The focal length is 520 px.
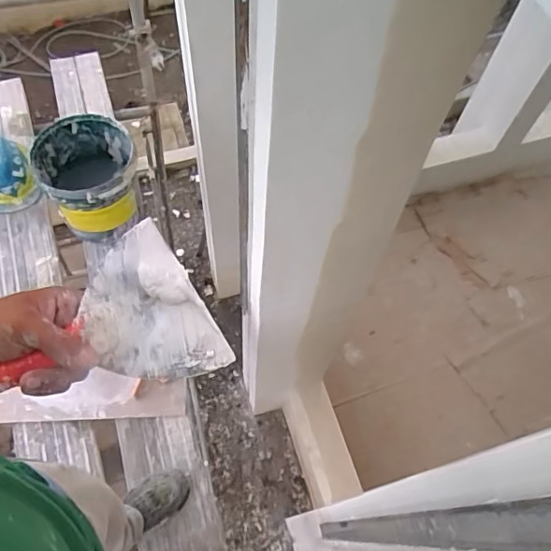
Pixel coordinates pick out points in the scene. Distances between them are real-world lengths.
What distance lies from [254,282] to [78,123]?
30.33 inches

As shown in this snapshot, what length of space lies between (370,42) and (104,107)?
1531 millimetres

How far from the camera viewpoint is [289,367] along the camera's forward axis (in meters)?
2.69

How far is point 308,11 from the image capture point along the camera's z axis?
71.2cm

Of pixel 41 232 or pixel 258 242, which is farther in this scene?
pixel 41 232

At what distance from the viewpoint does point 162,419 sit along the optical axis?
4.909ft

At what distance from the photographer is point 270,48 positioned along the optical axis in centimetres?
80.3

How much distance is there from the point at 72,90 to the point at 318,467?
6.922 feet

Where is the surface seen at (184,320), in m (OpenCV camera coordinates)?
(-0.075, 0.037, 0.432)

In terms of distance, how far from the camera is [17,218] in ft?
5.97

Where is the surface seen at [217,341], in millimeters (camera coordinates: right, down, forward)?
(-47, 54, 425)

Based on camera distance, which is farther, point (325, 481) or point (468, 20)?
point (325, 481)

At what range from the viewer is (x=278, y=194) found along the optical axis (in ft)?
3.90

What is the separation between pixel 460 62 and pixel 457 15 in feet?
0.39

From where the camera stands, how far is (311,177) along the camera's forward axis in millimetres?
1140

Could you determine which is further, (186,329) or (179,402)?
(179,402)

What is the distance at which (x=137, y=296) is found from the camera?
435 millimetres

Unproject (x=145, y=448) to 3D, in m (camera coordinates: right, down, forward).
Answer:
(-0.365, 0.484, 1.473)

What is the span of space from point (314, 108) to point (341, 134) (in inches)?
3.69

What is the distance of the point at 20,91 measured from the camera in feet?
6.72

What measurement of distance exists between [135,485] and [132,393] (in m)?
0.24

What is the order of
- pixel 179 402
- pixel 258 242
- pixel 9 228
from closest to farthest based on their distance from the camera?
pixel 258 242 → pixel 179 402 → pixel 9 228

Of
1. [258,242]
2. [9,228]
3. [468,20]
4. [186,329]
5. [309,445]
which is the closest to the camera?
[186,329]
